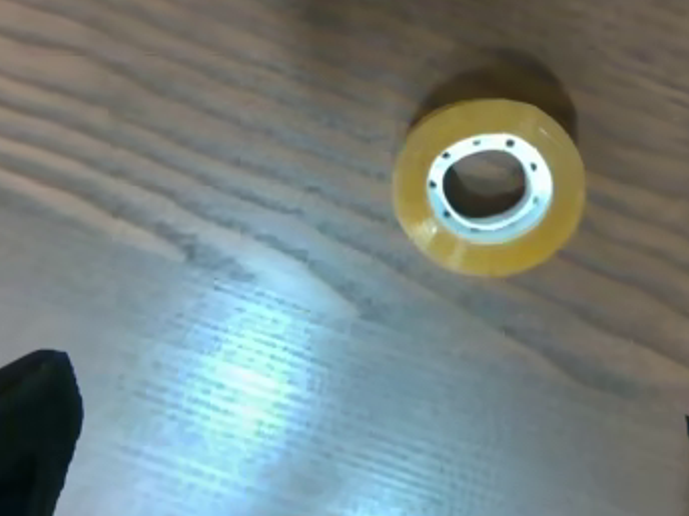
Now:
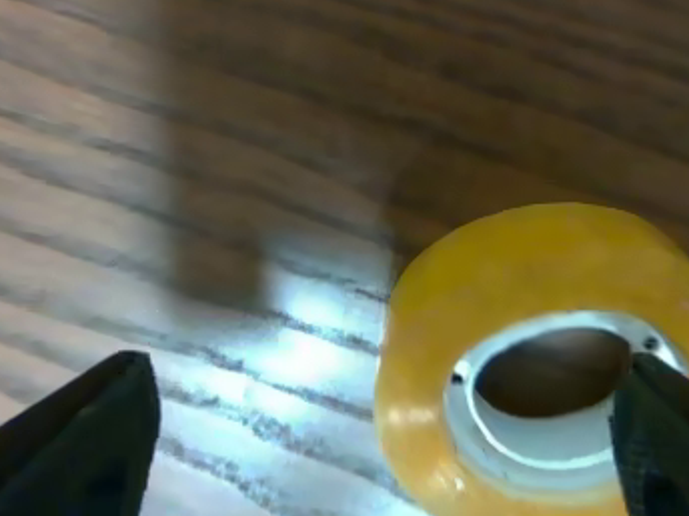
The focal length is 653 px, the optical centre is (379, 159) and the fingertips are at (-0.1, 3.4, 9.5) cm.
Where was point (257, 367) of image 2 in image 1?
[326, 190]
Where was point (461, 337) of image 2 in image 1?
[437, 146]
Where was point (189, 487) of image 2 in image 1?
[279, 265]
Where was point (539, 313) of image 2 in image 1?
[472, 133]
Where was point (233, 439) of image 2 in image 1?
[306, 234]
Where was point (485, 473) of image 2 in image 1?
[448, 226]
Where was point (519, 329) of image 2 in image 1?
[466, 145]
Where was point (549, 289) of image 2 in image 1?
[477, 122]
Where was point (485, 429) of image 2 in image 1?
[447, 205]
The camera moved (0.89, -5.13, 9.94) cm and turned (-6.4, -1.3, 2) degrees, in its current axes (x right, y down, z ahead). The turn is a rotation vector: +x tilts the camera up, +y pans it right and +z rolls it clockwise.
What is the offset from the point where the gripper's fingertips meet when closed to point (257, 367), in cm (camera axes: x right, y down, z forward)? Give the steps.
Match in image 1: (326, 190)
Lens distortion: small
Corrected for the turn = (326, 190) rotated by (6.4, 1.3, -2) degrees = (341, 119)
Disparity in y = 119 - 367 = -248 px
Pixels from centre = 119 - 159 = -40 px
Depth = (focal length · move down - pixels from centre · move ahead) / disparity = (653 · (-5.13) - (-40) · 9.94) / (-248) = (-3349.89 - (-397.6)) / (-248) = -2952.29 / (-248) = 11.9 cm
Right of the camera = (x - centre x) · depth / focal length = (257 - 379) · 11.9 / 653 = -2.2 cm
Down from the camera = (y - centre y) · depth / focal length = (367 - 159) · 11.9 / 653 = 3.8 cm
Offset = (right, down, depth) - fingertips = (-2.2, 3.8, 11.9) - (-0.1, 3.4, 9.5) = (-2.1, 0.4, 2.4) cm
Between the fingers? no
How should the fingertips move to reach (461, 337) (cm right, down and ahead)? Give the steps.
Match in image 1: (437, 146)
Lens distortion: small
Corrected for the turn = (437, 146) rotated by (6.4, 1.3, -2) degrees = (451, 70)
Disparity in y = 70 - 337 = -267 px
Pixels from centre = 70 - 159 = -89 px
Depth = (focal length · move down - pixels from centre · move ahead) / disparity = (653 · (-5.13) - (-89) · 9.94) / (-267) = (-3349.89 - (-884.66)) / (-267) = -2465.23 / (-267) = 9.2 cm
Right of the camera = (x - centre x) · depth / focal length = (461 - 379) · 9.2 / 653 = 1.2 cm
Down from the camera = (y - centre y) · depth / focal length = (337 - 159) · 9.2 / 653 = 2.5 cm
Offset = (right, down, depth) - fingertips = (1.2, 2.5, 9.2) - (-0.1, 3.4, 9.5) = (1.3, -0.9, -0.3) cm
Between the fingers? yes
